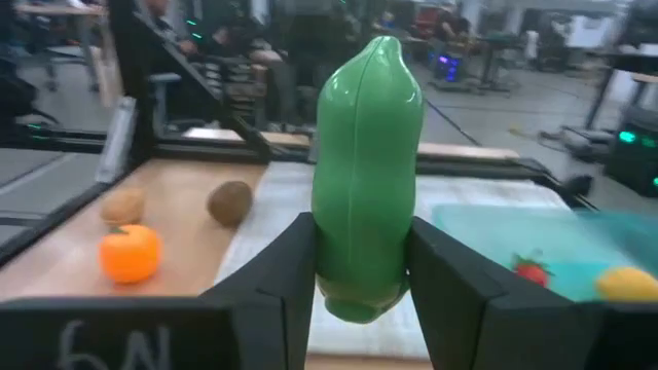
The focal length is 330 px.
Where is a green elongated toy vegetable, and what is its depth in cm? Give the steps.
Position in the image: (371, 96)
Opposite edges: (314, 176), (414, 182)
Size in the image = sqrt((414 - 314)**2 + (182 - 176)**2) = 100 px
True size ~ 3.0 cm
Depth = focal length * true size / size in the image = 330 * 3.0 / 100 = 9.9 cm
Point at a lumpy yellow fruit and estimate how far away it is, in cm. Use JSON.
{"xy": [624, 284], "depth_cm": 31.3}
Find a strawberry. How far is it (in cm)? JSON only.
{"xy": [526, 266], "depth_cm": 33.5}
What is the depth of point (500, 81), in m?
5.043
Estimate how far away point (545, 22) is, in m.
4.616
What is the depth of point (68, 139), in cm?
61.3
